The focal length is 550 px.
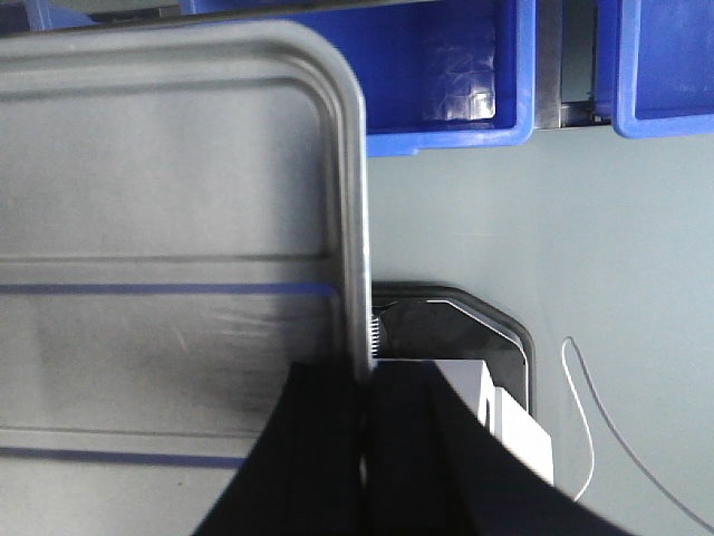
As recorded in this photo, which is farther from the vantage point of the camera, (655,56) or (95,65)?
(655,56)

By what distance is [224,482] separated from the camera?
5.45 inches

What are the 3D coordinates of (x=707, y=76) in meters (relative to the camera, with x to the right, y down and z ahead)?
(0.406, -0.200, 0.644)

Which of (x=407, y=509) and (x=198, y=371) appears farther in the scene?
(x=198, y=371)

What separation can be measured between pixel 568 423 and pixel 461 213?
0.435 meters

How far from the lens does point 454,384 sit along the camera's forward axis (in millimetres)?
793

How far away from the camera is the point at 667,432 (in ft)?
3.376

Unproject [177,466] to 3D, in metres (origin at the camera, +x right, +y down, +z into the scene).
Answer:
(-0.044, 0.053, 0.136)

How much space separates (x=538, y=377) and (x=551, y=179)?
0.373m

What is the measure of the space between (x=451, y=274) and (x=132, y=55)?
37.71 inches

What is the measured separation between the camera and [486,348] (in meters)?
0.909

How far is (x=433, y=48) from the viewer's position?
749 mm

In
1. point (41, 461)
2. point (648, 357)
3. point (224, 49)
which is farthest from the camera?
point (648, 357)

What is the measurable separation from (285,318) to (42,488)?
3.31 inches

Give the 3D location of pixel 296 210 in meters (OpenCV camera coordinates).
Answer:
(-0.013, -0.008, 0.116)

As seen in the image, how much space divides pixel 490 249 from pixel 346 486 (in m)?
0.975

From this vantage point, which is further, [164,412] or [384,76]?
[384,76]

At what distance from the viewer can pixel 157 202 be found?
0.393 feet

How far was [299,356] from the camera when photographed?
0.402 feet

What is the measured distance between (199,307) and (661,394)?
42.92 inches

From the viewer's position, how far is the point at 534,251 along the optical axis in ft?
3.215

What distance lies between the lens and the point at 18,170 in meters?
0.123

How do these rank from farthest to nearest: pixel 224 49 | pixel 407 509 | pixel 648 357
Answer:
1. pixel 648 357
2. pixel 224 49
3. pixel 407 509
